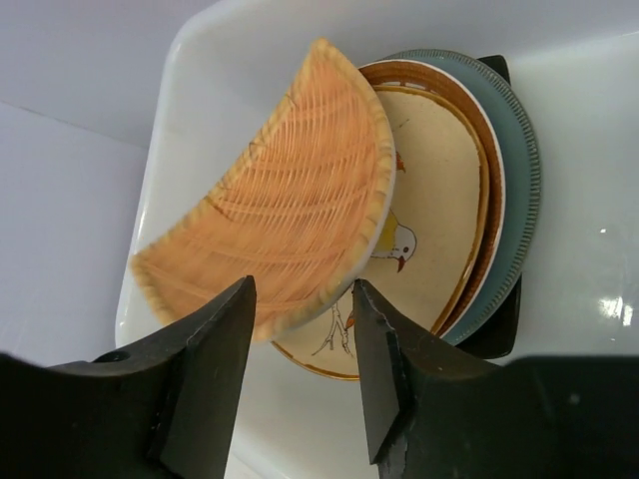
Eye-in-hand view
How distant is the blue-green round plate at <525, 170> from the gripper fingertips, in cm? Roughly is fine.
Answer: 14 centimeters
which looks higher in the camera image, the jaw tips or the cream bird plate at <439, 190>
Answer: the cream bird plate at <439, 190>
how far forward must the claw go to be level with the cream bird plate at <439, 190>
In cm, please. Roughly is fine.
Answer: 8 centimeters
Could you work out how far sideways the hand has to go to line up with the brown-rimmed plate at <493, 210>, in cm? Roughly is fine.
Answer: right: 9 centimeters
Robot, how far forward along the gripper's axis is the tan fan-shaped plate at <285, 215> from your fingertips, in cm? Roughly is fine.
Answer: 9 centimeters
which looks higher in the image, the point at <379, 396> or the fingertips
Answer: the fingertips
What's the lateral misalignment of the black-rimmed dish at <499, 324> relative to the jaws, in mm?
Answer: right: 109 millimeters
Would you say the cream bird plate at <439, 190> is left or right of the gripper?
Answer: right
